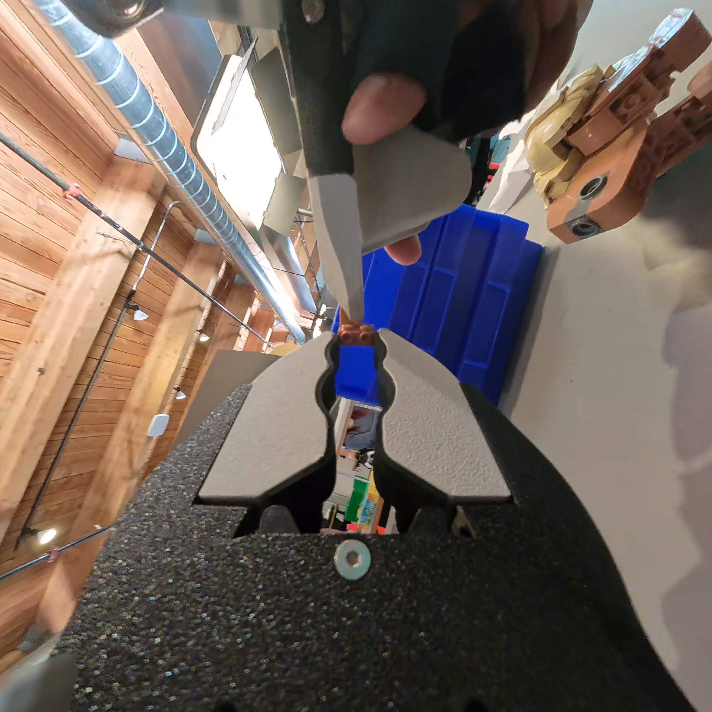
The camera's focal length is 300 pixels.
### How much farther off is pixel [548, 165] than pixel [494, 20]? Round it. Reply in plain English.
Pixel [548, 165] is farther by 0.09m.

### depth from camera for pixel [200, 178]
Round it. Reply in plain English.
Estimated at 2.36m.

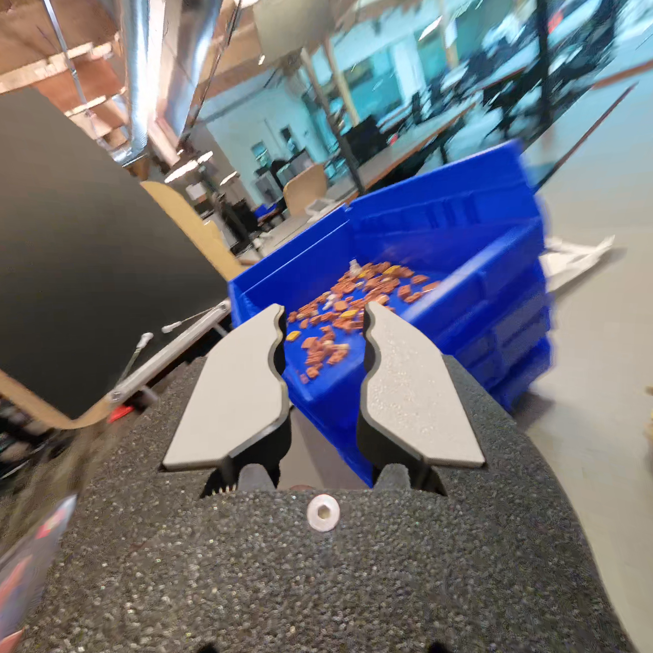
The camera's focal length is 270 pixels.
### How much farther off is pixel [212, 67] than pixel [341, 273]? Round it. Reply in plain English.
Pixel [212, 67] is farther by 4.53m.

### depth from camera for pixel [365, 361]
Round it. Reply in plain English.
Estimated at 0.11m.

